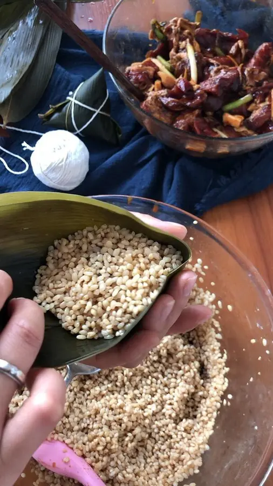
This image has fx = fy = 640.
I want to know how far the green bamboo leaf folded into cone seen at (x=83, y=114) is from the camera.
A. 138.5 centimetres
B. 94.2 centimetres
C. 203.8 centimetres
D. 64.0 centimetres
D
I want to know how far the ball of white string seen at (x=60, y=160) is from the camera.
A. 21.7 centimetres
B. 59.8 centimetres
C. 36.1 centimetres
B
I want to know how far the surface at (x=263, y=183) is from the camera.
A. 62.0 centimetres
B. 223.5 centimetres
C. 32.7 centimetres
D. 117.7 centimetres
A
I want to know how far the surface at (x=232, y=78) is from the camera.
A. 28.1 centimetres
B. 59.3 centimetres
B
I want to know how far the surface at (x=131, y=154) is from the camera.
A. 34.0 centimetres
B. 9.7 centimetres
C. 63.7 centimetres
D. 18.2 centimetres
C
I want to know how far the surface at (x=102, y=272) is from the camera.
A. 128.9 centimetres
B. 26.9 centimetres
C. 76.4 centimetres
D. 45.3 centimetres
D
